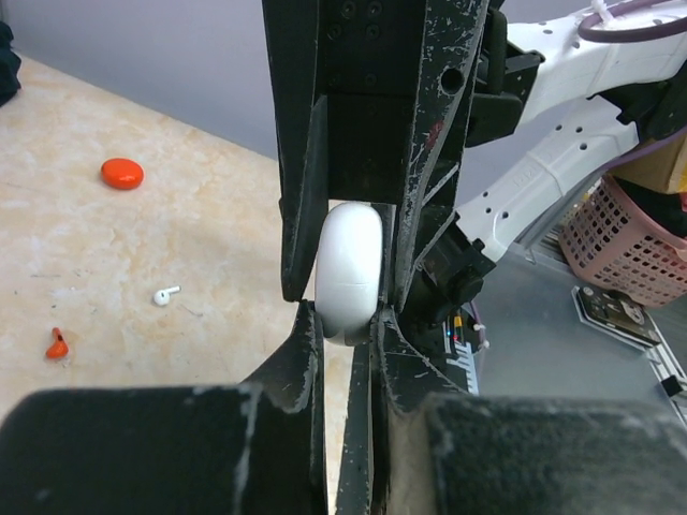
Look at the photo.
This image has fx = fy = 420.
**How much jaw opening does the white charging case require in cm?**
To grasp the white charging case, the gripper must open about 2cm.

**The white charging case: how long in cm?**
Lengthwise, the white charging case comes in at around 5cm.

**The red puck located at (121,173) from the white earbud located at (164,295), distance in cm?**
From the red puck to the white earbud located at (164,295) it is 19cm.

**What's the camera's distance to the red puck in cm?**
The red puck appears at a camera distance of 53cm.

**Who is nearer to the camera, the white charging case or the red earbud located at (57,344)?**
The white charging case and the red earbud located at (57,344) differ in depth, and the closer of them is the white charging case.

